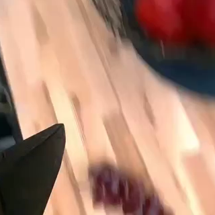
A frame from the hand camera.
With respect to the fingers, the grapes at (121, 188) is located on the left.
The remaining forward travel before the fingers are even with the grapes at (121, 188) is 16.1 cm.
